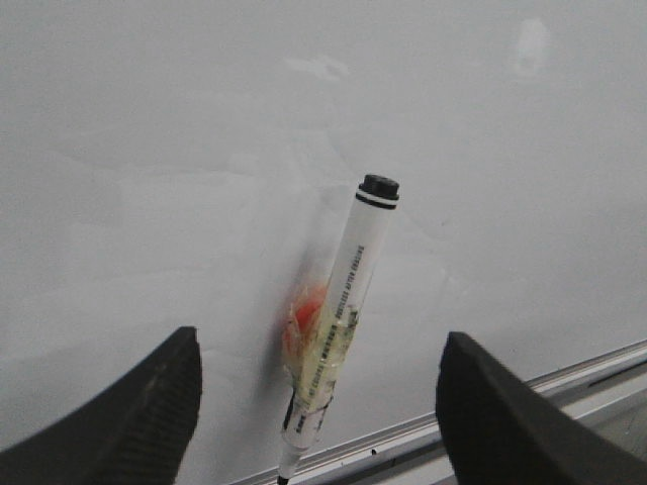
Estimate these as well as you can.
<question>Tell me the along-axis distance from the gripper's tips to the marker at (339, 333).
a) 6.1 centimeters
b) 3.3 centimeters
c) 1.8 centimeters</question>
<answer>a)</answer>
<question>Q: lateral offset of the marker at (339, 333) from the end effector's fingertips. Measure in centimetres.</question>
<answer>right 0.7 centimeters</answer>
